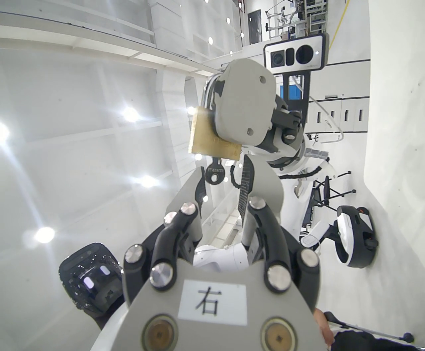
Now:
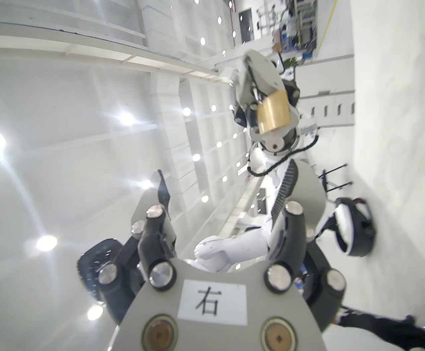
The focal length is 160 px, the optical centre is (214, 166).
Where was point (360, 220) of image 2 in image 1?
[362, 230]
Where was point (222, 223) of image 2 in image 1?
[221, 224]
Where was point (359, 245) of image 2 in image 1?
[359, 255]
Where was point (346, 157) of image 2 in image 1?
[350, 164]
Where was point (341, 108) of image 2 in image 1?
[348, 114]
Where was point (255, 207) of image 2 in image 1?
hidden
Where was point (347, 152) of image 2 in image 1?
[351, 159]
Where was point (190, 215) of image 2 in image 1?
hidden
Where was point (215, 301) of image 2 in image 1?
on the gripper
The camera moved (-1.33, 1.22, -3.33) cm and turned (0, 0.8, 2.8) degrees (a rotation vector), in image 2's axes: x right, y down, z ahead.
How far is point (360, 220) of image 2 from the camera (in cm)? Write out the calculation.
Match in image 1: (362, 230)
Lens distortion: too large to triangulate
Estimated depth: about 141.2 cm
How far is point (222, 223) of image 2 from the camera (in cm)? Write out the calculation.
Match in image 1: (221, 224)
Lens distortion: small
With the camera's turn undone = (221, 224) rotated by (0, -0.8, -2.8) degrees = (222, 224)
Parallax in y = 224 - 223 = 1 px, too small to triangulate
Estimated depth: about 602.6 cm
